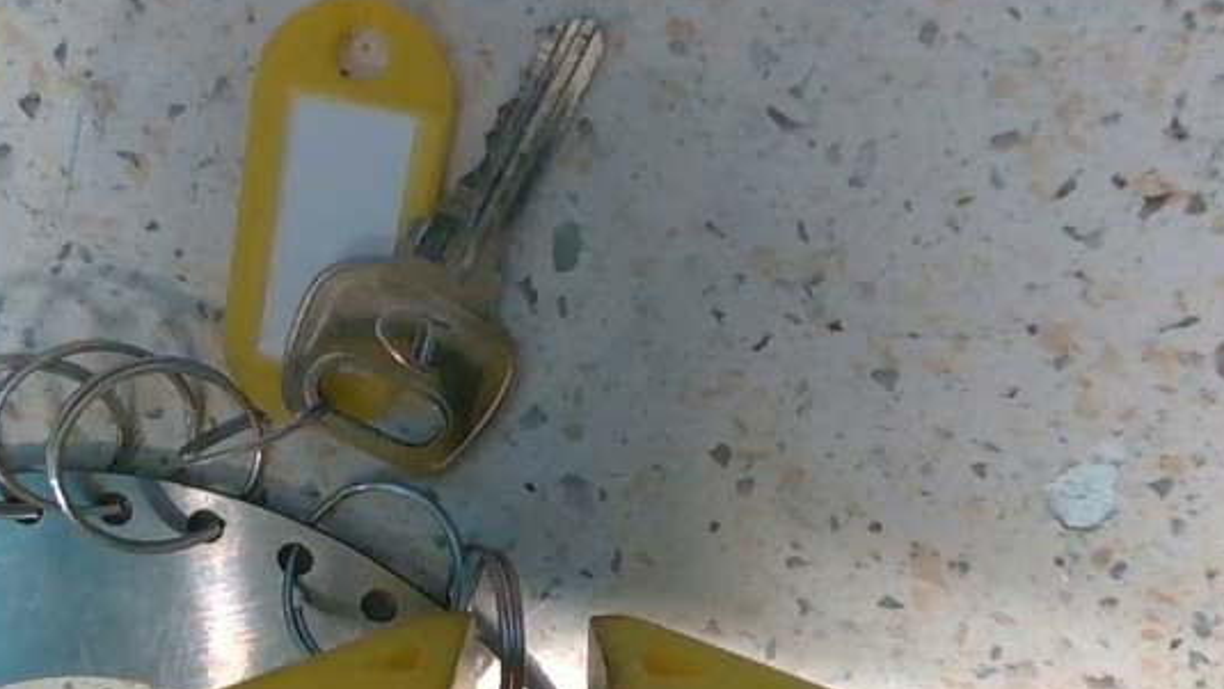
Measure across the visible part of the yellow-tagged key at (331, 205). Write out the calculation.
Physical size ≈ 2.1 cm
Edges: (240, 194), (419, 217)
Size in pixels = √((419 - 240)² + (217 - 194)²) = 180 px
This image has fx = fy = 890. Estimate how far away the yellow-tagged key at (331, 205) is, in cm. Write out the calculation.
Distance = focal length × physical size / size in pixels = 890 × 2.1 / 180 = 10.4 cm
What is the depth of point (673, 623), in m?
0.105
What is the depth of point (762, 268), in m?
0.097
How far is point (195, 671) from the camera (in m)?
0.113
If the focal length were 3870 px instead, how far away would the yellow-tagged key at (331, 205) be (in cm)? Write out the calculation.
Distance = focal length × physical size / size in pixels = 3870 × 2.1 / 180 = 45.1 cm
